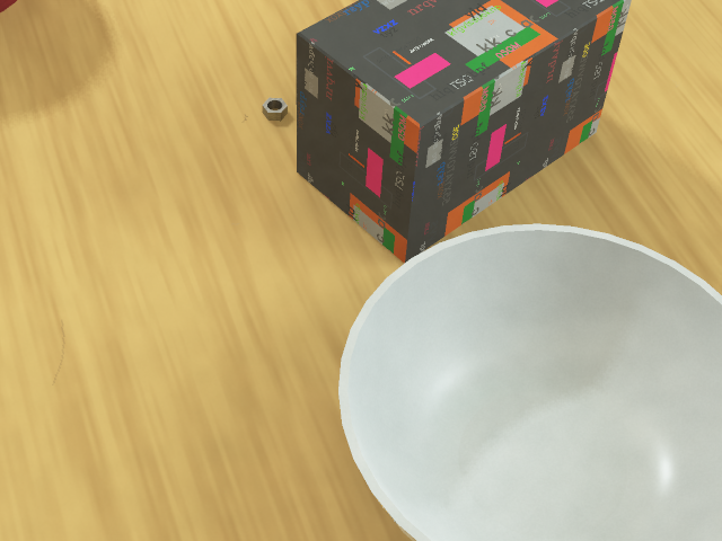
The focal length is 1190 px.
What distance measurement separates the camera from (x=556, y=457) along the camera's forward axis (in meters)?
0.416

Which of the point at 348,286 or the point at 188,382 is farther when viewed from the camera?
the point at 348,286

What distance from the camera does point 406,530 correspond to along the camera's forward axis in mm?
347

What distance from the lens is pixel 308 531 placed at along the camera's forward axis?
398mm

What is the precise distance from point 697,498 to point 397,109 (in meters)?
0.168

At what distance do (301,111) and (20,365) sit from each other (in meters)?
0.147

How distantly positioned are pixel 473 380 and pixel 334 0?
234 mm

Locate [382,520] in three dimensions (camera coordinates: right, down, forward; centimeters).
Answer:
(0.7, 8.5, 40.2)

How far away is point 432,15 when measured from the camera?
456 mm

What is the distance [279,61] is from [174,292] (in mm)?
143

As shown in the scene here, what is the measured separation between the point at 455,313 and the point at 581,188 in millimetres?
109

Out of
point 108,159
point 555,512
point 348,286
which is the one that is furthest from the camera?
point 108,159

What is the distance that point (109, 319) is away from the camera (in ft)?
1.481

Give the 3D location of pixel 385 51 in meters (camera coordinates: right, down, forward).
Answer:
(0.009, -0.082, 0.441)

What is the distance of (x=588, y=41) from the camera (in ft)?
1.532

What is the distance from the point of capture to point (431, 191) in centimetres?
45.2

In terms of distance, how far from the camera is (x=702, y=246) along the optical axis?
488mm

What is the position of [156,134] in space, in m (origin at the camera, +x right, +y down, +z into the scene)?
(-0.089, -0.059, 0.516)

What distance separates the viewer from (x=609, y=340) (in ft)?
1.424

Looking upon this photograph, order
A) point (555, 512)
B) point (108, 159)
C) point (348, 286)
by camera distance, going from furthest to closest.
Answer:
1. point (108, 159)
2. point (348, 286)
3. point (555, 512)

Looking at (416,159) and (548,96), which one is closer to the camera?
(416,159)

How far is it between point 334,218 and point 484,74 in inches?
3.66
